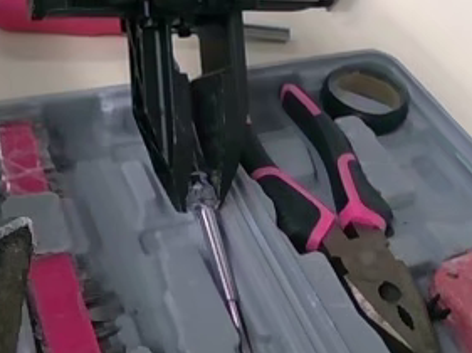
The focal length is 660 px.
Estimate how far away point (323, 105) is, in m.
0.334
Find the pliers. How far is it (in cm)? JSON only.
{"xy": [351, 232], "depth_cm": 26.7}
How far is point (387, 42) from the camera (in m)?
0.391
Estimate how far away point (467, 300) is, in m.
0.242
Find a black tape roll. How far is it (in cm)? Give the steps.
Position in the image: (370, 93)
Edge pixels: (327, 78), (406, 111)
Apparent size = sqrt((406 - 327)**2 + (111 - 78)**2) = 86 px
True size ~ 4.3 cm
Depth = focal length * true size / apparent size = 660 * 4.3 / 86 = 33.0 cm
